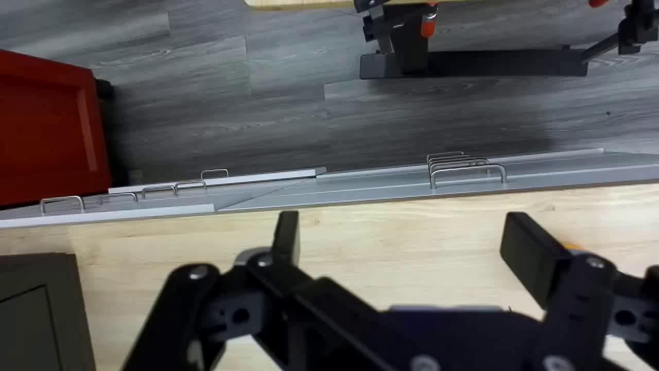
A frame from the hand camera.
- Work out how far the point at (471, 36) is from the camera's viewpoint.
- Roughly 52.6 inches from the viewpoint.
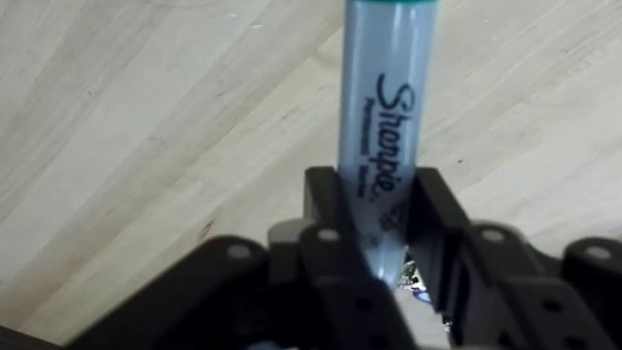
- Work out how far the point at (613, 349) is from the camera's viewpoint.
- Roughly 3.7 inches from the viewpoint.
